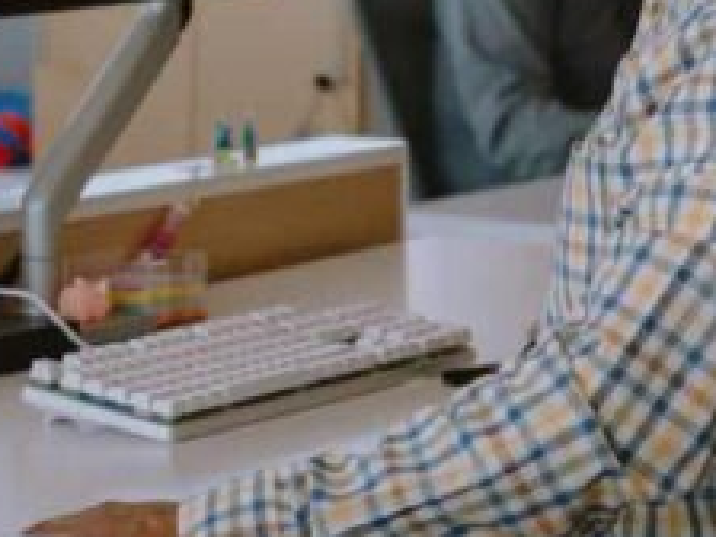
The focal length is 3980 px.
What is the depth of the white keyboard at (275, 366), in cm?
294.1
